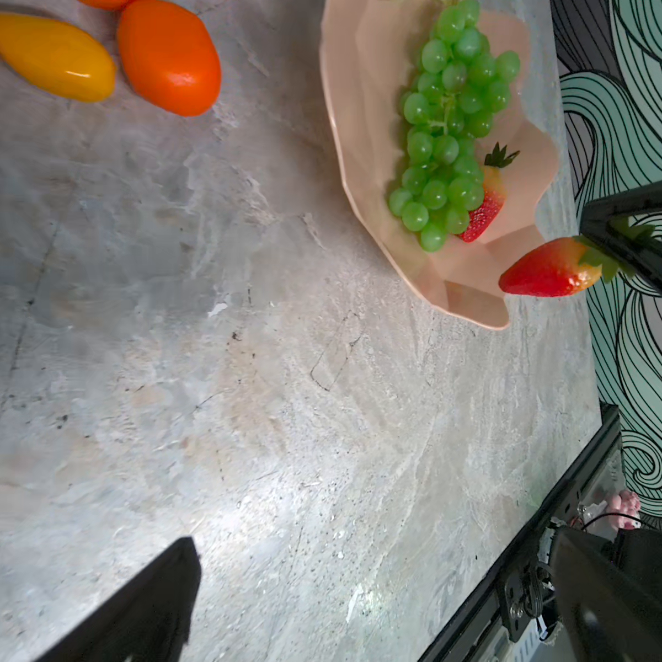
Measured in the wrist cam image, the bowl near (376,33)'s vertical distance from the end effector's aim line is 15 centimetres up.
In the eye-in-hand camera, the up/down gap between the gripper's aim and the red strawberry near (549,272) is 2 centimetres up.
Measured along the approach axis, the fingertips are short of the red strawberry near (549,272) by 15 centimetres.
The along-axis distance from the fingertips to the bowl works out to 25 centimetres.
Measured against the claw, the red strawberry near (549,272) lies right.
